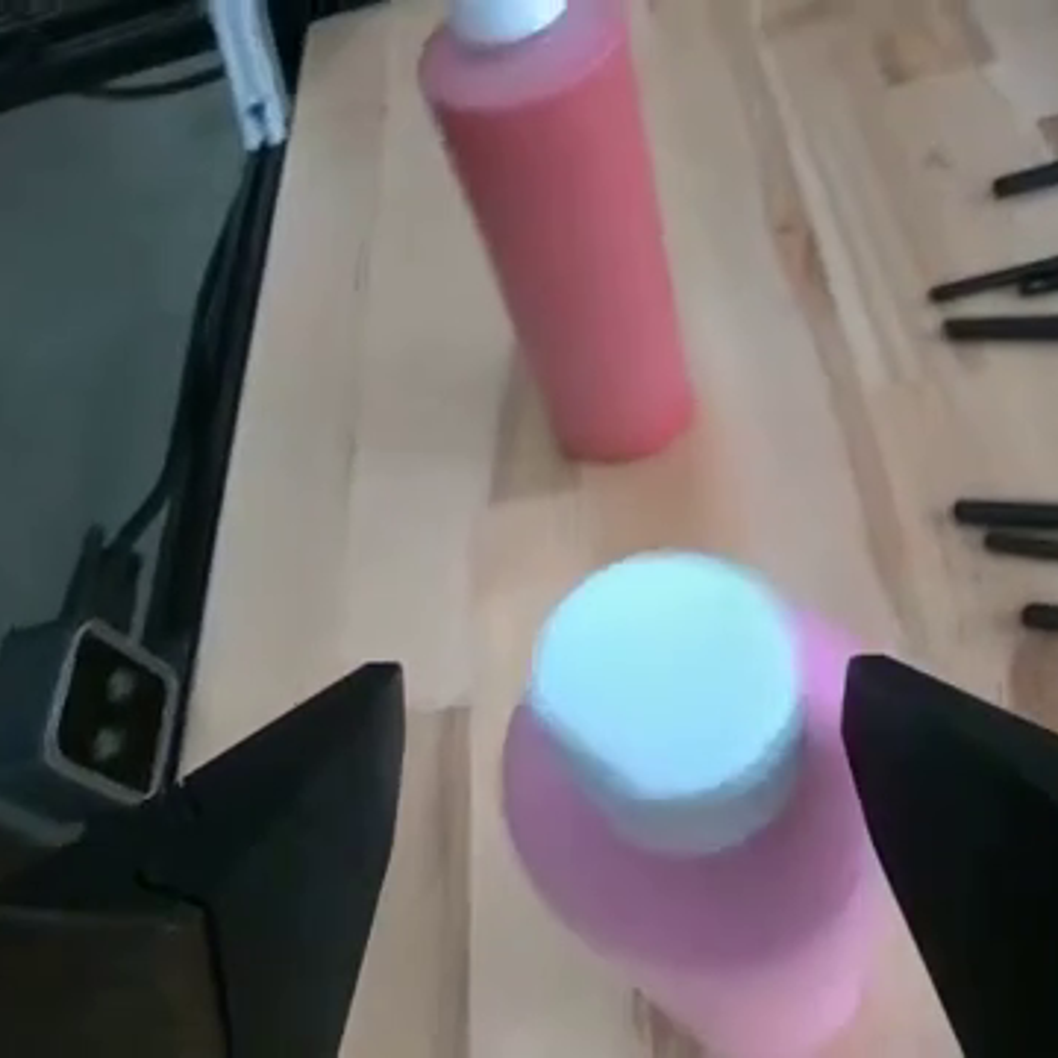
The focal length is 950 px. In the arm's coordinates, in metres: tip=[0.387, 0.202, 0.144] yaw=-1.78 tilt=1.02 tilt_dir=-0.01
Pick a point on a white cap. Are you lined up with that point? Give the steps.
White cap: pixel (665, 665)
Where the gripper would land if lowered straight down: (651, 704)
Error right in the picture ≈ 0.002 m
Error up in the picture ≈ 0.006 m
Picture right, in the arm's axes = (cos(yaw), sin(yaw)) = (cos(-1.78), sin(-1.78)) = (-0.208, -0.978)
Picture up, in the arm's axes = (-sin(yaw), cos(yaw)) = (0.978, -0.208)
Move = error right × picture right + error up × picture up = 0.002 × (-0.208, -0.978) + 0.006 × (0.978, -0.208) = (0.005, -0.003) m
Goal = tip + move = (0.387, 0.202) + (0.005, -0.003) = (0.392, 0.199) m
Distance to move = √(0.005² + (-0.003)²) = 0.006 m
Lined up (within 0.02 m)? 0.006 < 0.02, so yes
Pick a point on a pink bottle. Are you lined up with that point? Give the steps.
Pink bottle: pixel (527, 74)
Where the gripper would land if lowered straight down: (651, 704)
Error right in the picture ≈ -0.019 m
Error up in the picture ≈ 0.154 m
Picture right, in the arm's axes = (cos(yaw), sin(yaw)) = (cos(-1.78), sin(-1.78)) = (-0.208, -0.978)
Picture up, in the arm's axes = (-sin(yaw), cos(yaw)) = (0.978, -0.208)
Move = error right × picture right + error up × picture up = -0.019 × (-0.208, -0.978) + 0.154 × (0.978, -0.208) = (0.155, -0.013) m
Goal = tip + move = (0.387, 0.202) + (0.155, -0.013) = (0.542, 0.189) m
Distance to move = √(0.155² + (-0.013)²) = 0.156 m
Lined up (within 0.02 m)? 0.156 ≥ 0.02, so no
